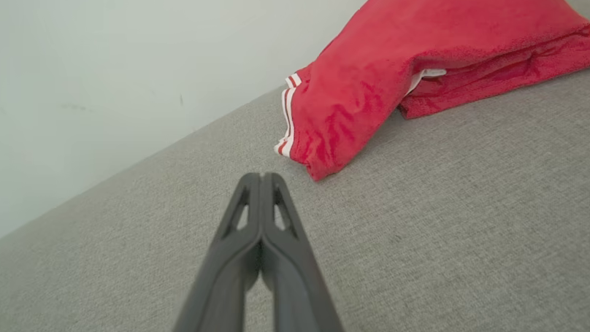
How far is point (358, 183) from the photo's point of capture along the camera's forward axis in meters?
0.254

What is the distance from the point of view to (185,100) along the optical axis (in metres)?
0.628

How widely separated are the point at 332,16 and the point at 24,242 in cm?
56.5

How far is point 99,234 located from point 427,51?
0.330 m

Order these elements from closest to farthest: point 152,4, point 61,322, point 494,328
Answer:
point 494,328, point 61,322, point 152,4

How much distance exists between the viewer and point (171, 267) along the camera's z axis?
0.843 feet

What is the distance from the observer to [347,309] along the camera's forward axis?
189mm

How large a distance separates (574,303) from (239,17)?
563 millimetres

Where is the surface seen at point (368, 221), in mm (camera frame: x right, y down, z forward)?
(45, 34, 226)

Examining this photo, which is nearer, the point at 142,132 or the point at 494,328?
the point at 494,328

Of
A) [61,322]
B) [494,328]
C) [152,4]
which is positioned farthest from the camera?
[152,4]

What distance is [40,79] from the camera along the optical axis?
56.2cm

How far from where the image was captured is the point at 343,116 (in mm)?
258

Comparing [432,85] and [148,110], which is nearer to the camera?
[432,85]

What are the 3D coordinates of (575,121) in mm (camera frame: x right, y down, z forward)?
(172, -28, 229)

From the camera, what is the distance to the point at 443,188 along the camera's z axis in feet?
0.740

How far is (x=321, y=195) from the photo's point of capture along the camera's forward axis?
0.841ft

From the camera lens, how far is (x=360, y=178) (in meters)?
0.256

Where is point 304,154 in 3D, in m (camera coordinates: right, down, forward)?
(0.007, -0.009, 0.264)

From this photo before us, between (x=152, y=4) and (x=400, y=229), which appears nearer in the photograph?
(x=400, y=229)

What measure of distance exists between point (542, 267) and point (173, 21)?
22.61 inches

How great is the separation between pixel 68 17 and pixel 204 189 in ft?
1.398

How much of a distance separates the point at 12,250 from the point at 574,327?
1.744 ft
